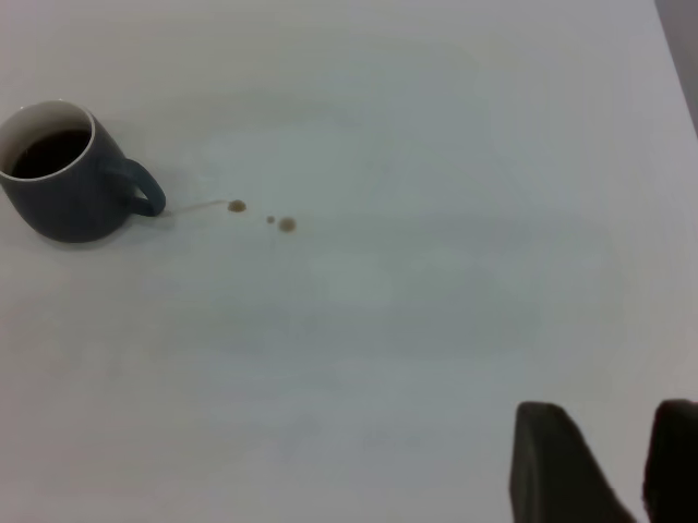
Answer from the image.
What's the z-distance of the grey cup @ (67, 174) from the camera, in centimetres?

49.2 cm.

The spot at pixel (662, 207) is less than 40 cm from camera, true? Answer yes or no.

No.

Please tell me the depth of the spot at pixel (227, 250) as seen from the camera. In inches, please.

21.9 in.

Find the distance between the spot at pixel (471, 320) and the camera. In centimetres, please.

52.0 cm.

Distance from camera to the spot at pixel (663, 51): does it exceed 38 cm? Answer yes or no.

Yes.

